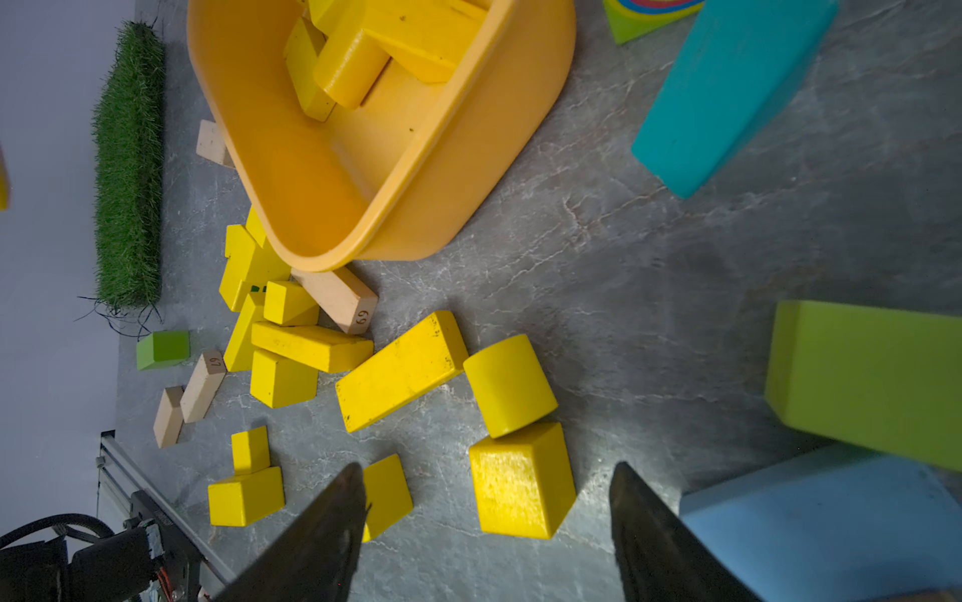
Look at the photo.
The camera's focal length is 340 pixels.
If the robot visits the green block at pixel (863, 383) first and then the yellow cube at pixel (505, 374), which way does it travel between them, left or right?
left
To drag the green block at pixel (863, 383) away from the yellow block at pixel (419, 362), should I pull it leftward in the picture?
no
